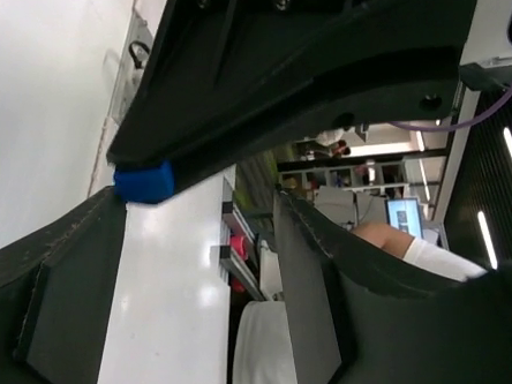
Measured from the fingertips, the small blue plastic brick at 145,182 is 2.0 cm away.
